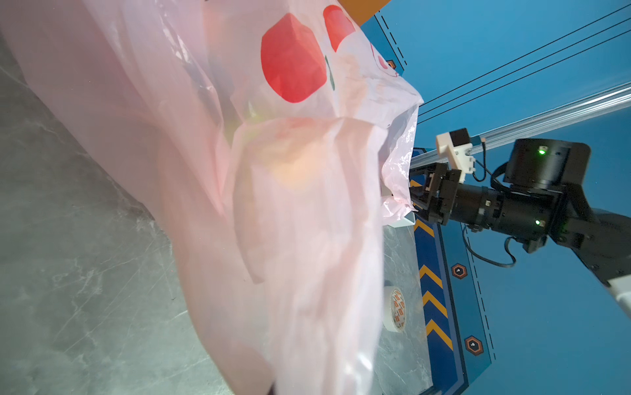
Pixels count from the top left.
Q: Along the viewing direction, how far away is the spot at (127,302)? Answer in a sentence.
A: The camera is separated from the spot at (127,302) by 20 cm.
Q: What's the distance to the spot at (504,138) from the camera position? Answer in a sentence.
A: From the viewpoint of this photo, the spot at (504,138) is 76 cm away.
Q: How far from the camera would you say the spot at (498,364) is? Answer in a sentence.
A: The camera sees the spot at (498,364) at a depth of 61 cm.
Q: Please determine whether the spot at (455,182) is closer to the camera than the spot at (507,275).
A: Yes.
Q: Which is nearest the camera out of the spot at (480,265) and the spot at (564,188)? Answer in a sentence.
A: Comparing how far the spot at (480,265) and the spot at (564,188) are from the camera, the nearer is the spot at (564,188).
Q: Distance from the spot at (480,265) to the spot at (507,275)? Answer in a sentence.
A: Going straight from the spot at (507,275) to the spot at (480,265) covers 6 cm.
